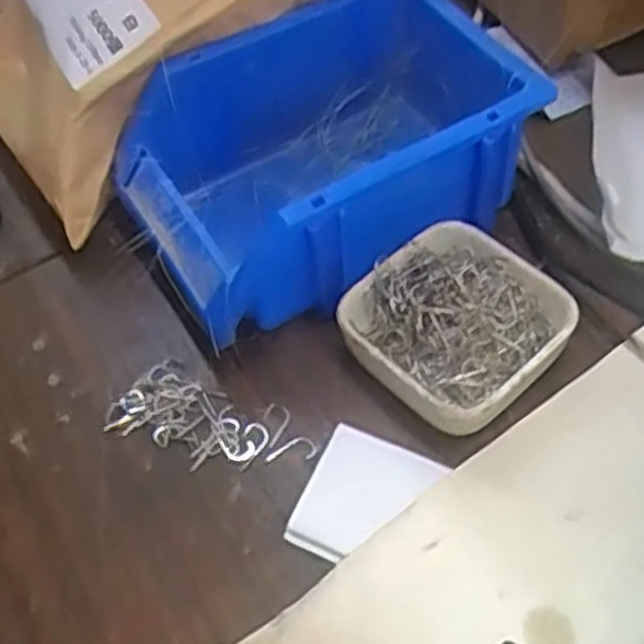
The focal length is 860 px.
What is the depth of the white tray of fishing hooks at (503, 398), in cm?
37.5
